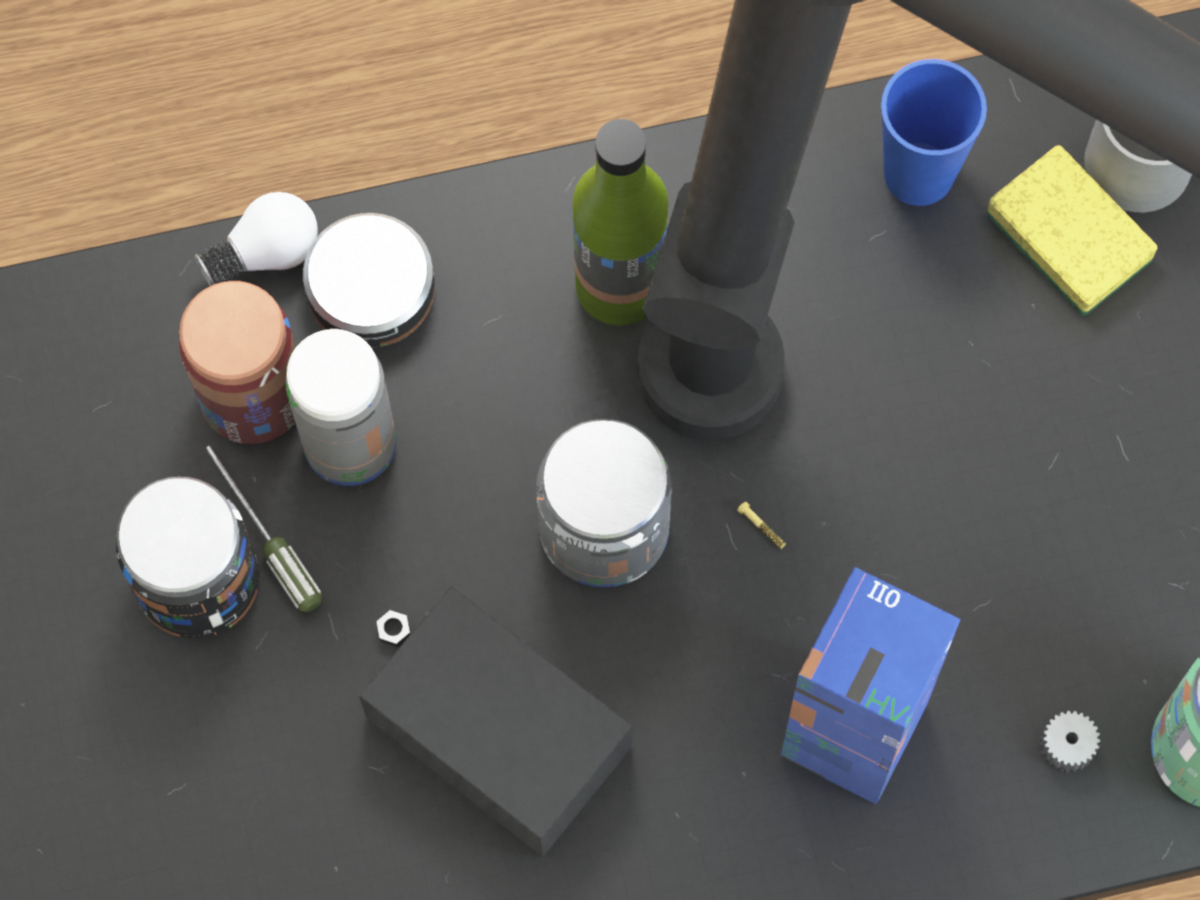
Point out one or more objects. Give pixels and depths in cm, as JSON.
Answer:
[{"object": "gear", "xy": [1073, 732], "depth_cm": 199.0}, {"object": "screwdriver", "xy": [281, 558], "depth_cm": 203.1}]

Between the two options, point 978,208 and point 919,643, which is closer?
point 919,643

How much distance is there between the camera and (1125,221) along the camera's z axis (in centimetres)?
209.3

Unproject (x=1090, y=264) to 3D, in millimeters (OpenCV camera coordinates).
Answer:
(323, -122, 2084)

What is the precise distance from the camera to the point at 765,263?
1857 mm

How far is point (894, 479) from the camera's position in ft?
6.770

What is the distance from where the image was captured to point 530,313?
2101 mm

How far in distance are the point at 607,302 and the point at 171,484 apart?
0.313 metres

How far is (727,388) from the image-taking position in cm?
203.7

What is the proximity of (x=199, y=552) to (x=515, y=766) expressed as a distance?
0.769 ft

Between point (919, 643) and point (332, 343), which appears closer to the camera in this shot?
point (919, 643)

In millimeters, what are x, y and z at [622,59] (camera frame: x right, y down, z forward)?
(23, -392, 3174)

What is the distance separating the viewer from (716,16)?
3189mm

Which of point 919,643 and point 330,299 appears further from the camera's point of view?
point 330,299

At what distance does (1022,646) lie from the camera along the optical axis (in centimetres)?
202.8

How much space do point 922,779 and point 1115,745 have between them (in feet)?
0.410

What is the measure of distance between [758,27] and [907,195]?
23.21 inches

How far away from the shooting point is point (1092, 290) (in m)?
2.078
